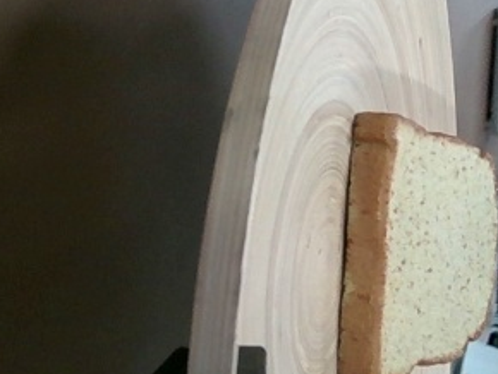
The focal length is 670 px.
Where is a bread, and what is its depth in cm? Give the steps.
Pixel: (421, 266)
Opposite edges: (414, 365), (428, 132)
Apparent span = √((428 - 414)² + (365 - 132)²) = 233 px
Physical span ≈ 9.6 cm
Depth = focal length × physical span / apparent span = 670 × 9.6 / 233 = 27.6 cm
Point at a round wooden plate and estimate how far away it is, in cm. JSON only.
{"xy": [347, 35], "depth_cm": 23.9}
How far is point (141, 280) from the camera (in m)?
0.252
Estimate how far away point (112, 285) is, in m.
0.235
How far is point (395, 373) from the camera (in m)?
0.259
